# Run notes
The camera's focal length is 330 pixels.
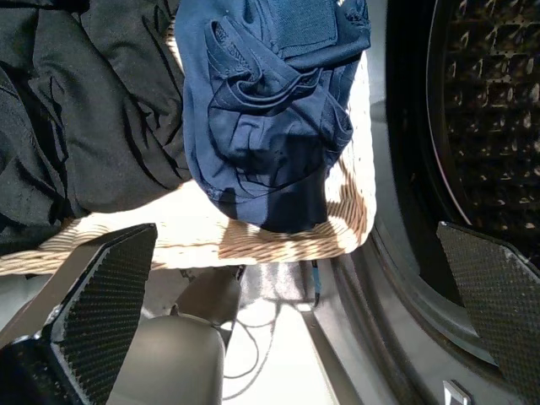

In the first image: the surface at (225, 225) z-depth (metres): 0.300
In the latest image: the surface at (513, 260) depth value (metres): 0.077
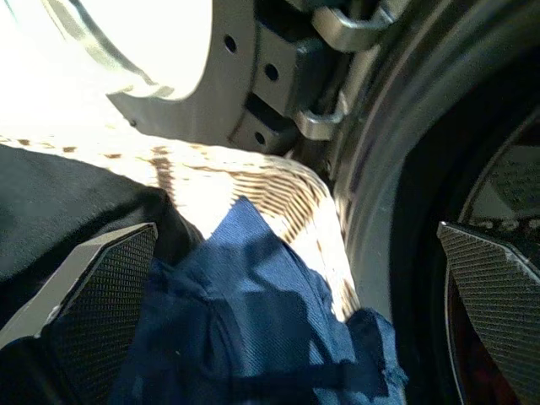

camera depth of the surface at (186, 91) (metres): 0.209
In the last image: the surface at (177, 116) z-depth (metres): 0.234
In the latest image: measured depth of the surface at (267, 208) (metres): 0.209
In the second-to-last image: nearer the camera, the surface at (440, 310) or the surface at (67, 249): surface at (440, 310)
